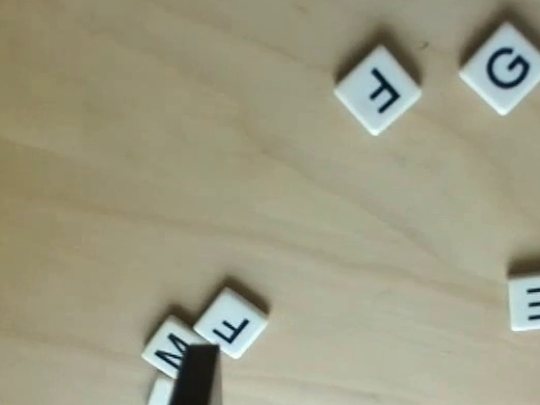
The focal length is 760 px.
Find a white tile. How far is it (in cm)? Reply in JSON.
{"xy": [505, 70], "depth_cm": 21.3}
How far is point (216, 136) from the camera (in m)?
0.231
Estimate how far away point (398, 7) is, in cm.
21.3
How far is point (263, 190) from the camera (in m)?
0.237
